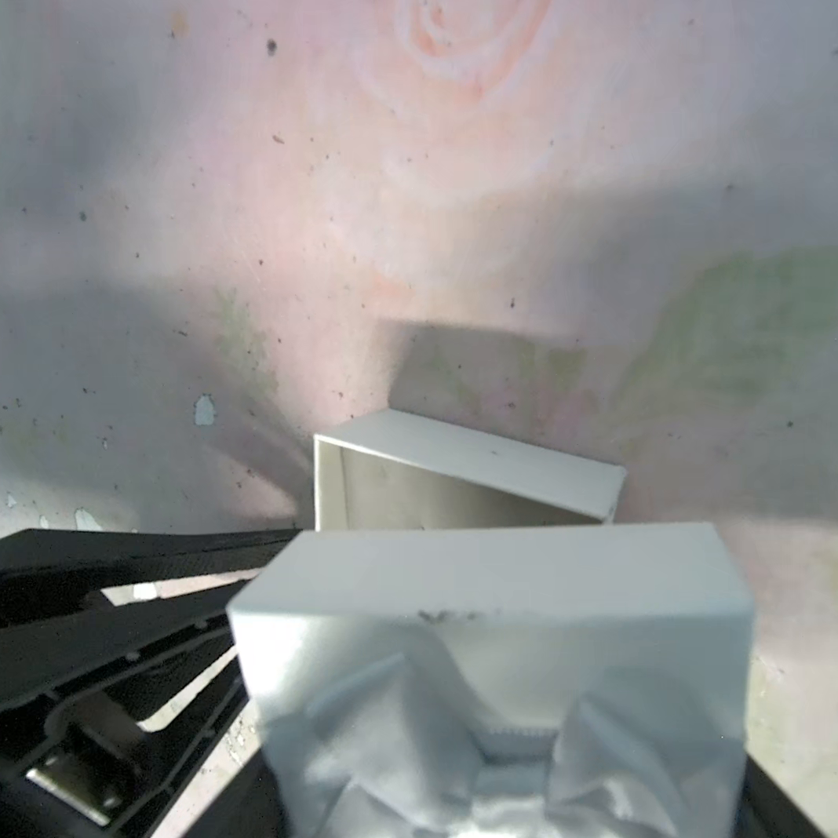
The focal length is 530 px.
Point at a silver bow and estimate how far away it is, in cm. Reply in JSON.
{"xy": [601, 794], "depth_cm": 6.9}
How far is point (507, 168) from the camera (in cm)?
12.6
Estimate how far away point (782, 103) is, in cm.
10.4
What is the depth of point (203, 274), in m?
0.170
